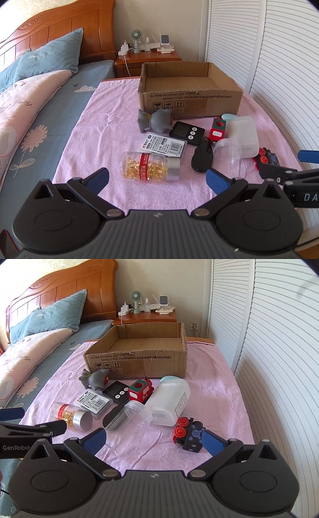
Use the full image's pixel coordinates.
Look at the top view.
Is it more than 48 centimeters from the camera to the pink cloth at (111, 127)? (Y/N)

N

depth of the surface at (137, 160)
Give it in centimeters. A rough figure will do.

approximately 22 centimeters

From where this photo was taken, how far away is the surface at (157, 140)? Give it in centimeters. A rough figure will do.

approximately 30 centimeters

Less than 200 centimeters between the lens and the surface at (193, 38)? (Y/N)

Y

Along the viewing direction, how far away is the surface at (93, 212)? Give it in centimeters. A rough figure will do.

approximately 6 centimeters

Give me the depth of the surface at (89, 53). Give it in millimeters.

approximately 1013 millimeters

